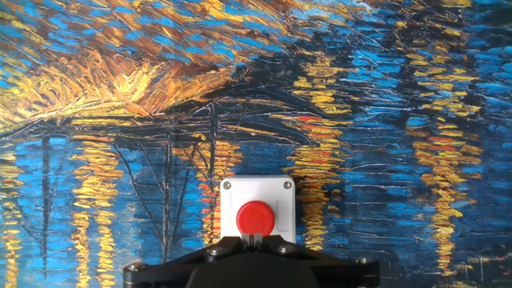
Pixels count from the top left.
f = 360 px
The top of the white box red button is 8 cm above the tabletop.
